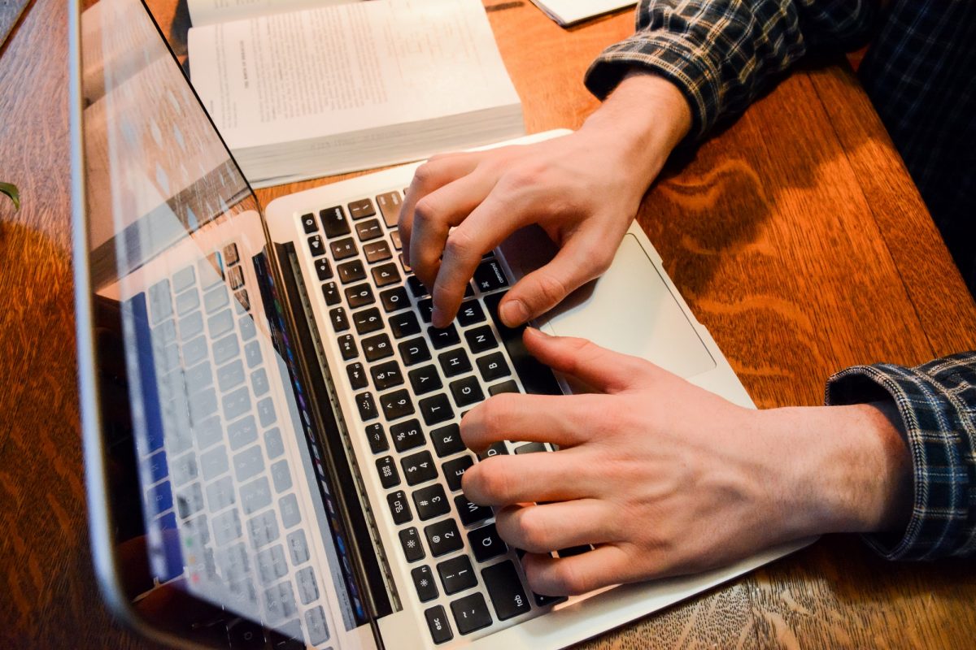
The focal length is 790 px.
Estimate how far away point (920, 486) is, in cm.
33.1
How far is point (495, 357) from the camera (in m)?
0.38
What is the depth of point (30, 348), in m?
0.41
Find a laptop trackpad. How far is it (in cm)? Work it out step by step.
Pixel: (624, 310)
Edges: (503, 245), (713, 361)
Size in the image = √((713 − 503)² + (361 − 245)²) = 240 px
Actual size ≈ 12.0 cm
Distance from the camera = focal length × actual size / size in the image = 790 × 12.0 / 240 = 39.5 cm
